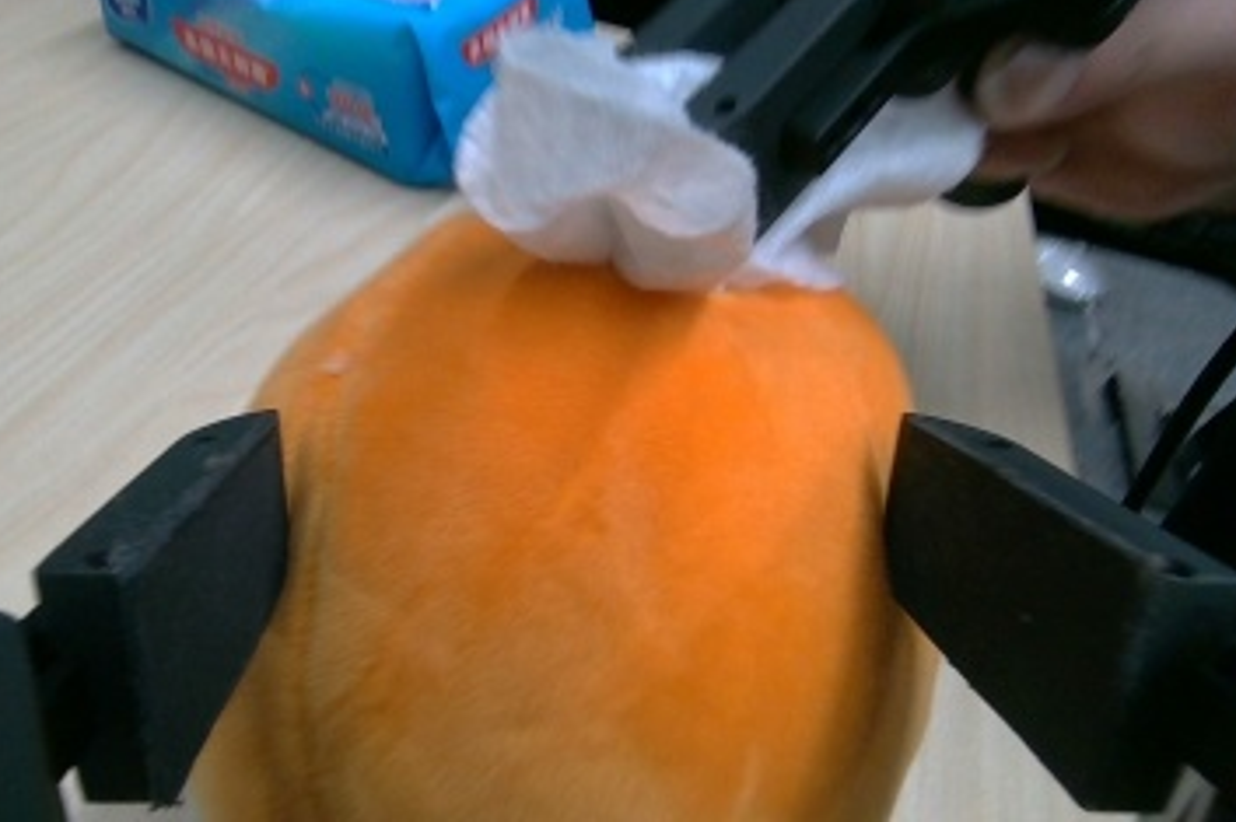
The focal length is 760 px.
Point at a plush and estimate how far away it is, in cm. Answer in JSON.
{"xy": [593, 638], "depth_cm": 9.1}
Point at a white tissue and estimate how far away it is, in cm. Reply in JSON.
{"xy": [593, 173], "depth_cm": 8.9}
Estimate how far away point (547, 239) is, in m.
0.097
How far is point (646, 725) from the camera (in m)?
0.089
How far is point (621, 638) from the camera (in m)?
0.092
